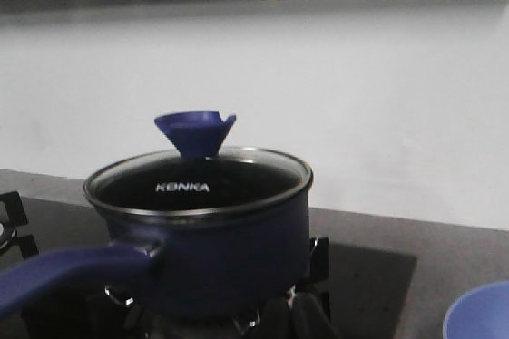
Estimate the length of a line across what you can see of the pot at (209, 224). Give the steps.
Actual size ~ 14.4 cm
Edges: (155, 311), (157, 118)
Apparent size = sqrt((157 - 155)**2 + (311 - 118)**2) = 193 px
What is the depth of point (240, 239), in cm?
29.9
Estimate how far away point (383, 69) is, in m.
0.546
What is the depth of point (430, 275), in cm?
47.4
